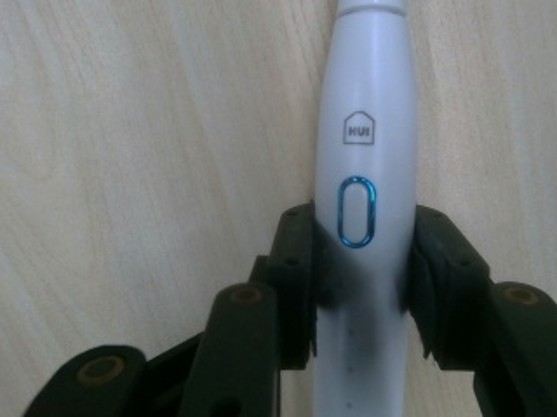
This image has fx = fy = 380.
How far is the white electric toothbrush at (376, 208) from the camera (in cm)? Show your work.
Real span ≈ 2.3 cm
Edge pixels: (314, 208), (415, 208)
Span in the image = 415 - 314 = 101 px
Distance = focal length * real span / span in the image = 380 * 2.3 / 101 = 8.7 cm
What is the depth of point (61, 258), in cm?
11.2
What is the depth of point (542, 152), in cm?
10.9
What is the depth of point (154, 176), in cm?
10.7
